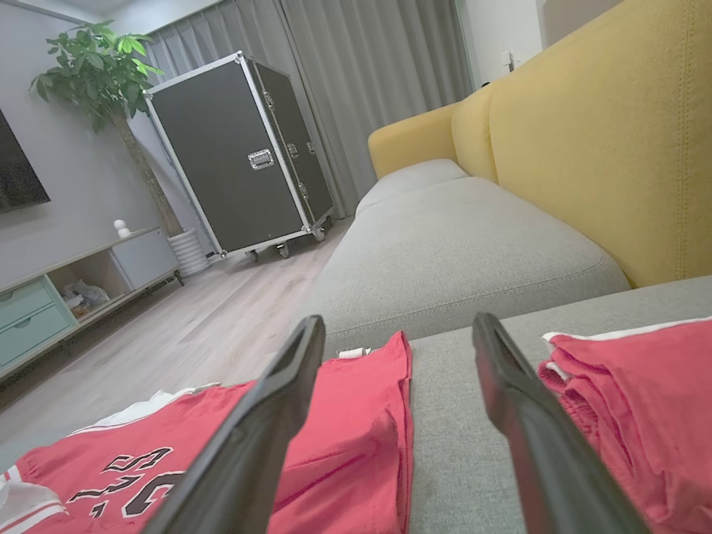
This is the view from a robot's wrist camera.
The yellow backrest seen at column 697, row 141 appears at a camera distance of 0.4 metres.
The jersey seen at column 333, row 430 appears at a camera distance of 0.3 metres.
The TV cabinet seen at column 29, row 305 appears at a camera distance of 1.9 metres.
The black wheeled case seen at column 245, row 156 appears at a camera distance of 2.6 metres.
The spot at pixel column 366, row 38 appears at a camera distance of 3.2 metres.
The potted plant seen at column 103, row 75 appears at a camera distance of 2.8 metres.
